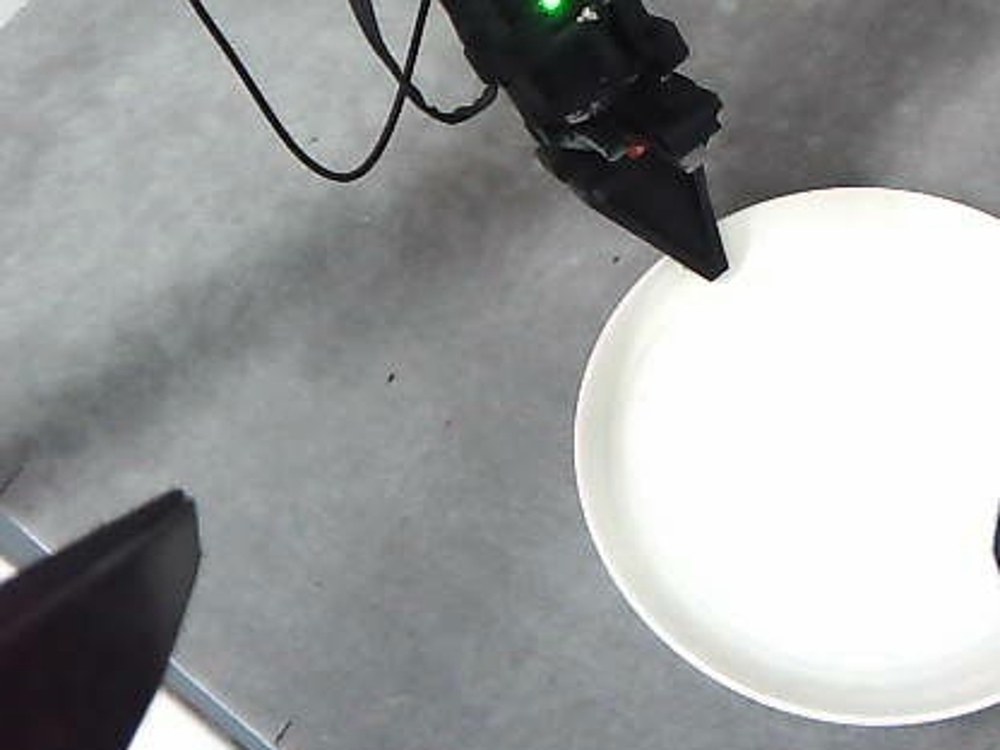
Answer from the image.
the white plate at x=866, y=448 forward separation from the fingertips along the tool axis (meters) = 0.264
the white plate at x=866, y=448 side relative to gripper (left/right) = right
